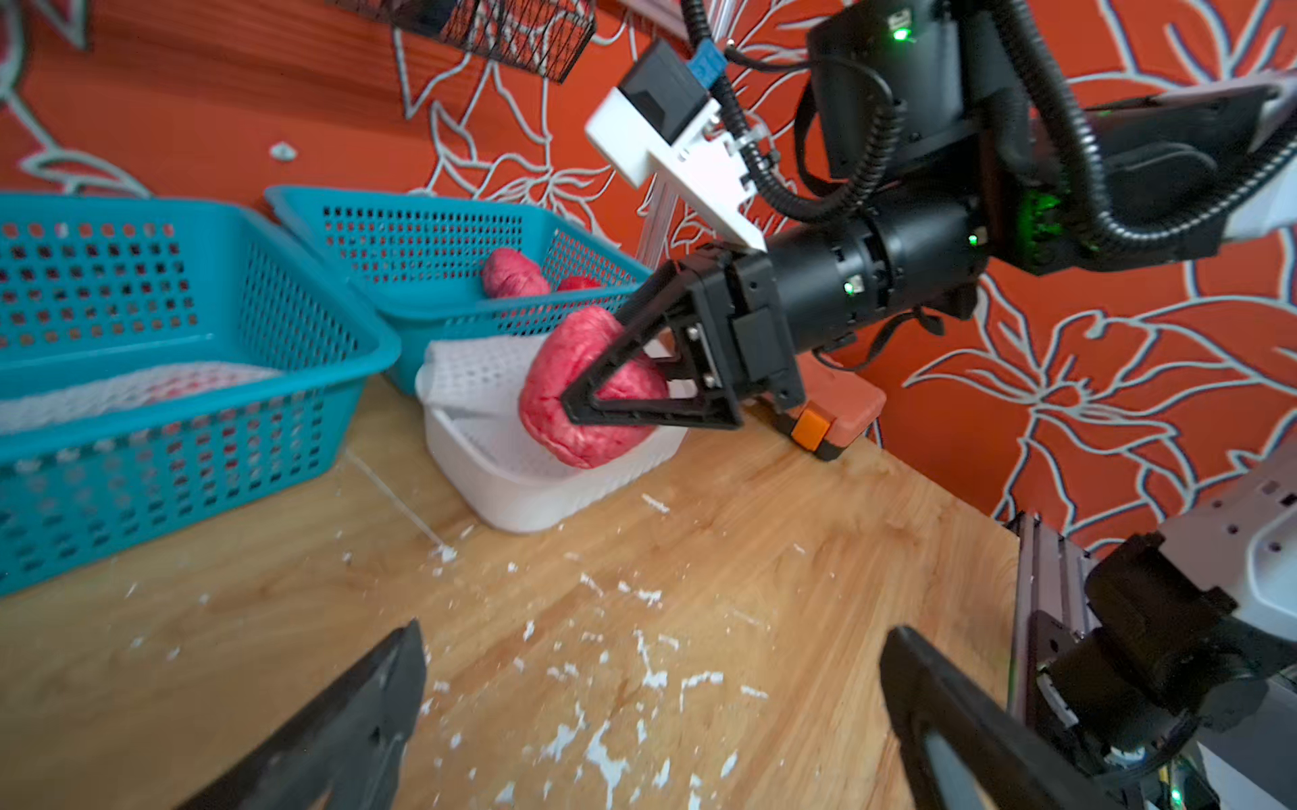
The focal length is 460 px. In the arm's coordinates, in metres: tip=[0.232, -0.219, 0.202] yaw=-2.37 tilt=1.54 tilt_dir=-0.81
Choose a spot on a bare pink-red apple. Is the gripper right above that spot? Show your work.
Bare pink-red apple: pixel (554, 378)
Where the gripper would land: below the image
Error right in the image ≈ -0.044 m
Error up in the image ≈ 0.140 m
Image right, in the arm's axes = (cos(yaw), sin(yaw)) = (cos(-2.37), sin(-2.37)) = (-0.717, -0.697)
Image up, in the arm's axes = (-sin(yaw), cos(yaw)) = (0.697, -0.717)
Move = error right × image right + error up × image up = -0.044 × (-0.717, -0.697) + 0.140 × (0.697, -0.717) = (0.129, -0.070) m
Target = tip + move = (0.232, -0.219) + (0.129, -0.070) = (0.361, -0.289) m
Length of the move = √(0.129² + (-0.070)²) = 0.147 m
Lined up (within 0.02 m)? 0.147 ≥ 0.02, so no
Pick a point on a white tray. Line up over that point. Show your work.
White tray: pixel (533, 502)
Where the gripper would land: below the image
Error right in the image ≈ -0.046 m
Error up in the image ≈ 0.180 m
Image right, in the arm's axes = (cos(yaw), sin(yaw)) = (cos(-2.37), sin(-2.37)) = (-0.717, -0.697)
Image up, in the arm's axes = (-sin(yaw), cos(yaw)) = (0.697, -0.717)
Move = error right × image right + error up × image up = -0.046 × (-0.717, -0.697) + 0.180 × (0.697, -0.717) = (0.158, -0.097) m
Target = tip + move = (0.232, -0.219) + (0.158, -0.097) = (0.390, -0.316) m
Length of the move = √(0.158² + (-0.097)²) = 0.185 m
Lined up already (within 0.02 m)? 0.185 ≥ 0.02, so no
